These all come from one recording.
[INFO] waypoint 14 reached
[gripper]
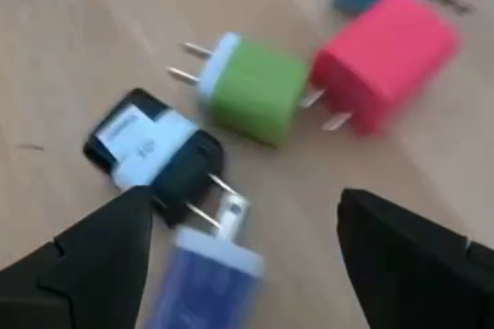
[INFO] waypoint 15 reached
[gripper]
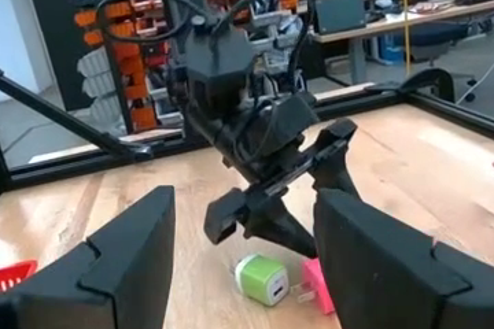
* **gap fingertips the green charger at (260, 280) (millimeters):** 269
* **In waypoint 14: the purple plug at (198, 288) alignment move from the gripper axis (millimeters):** left: 11, then down: 32
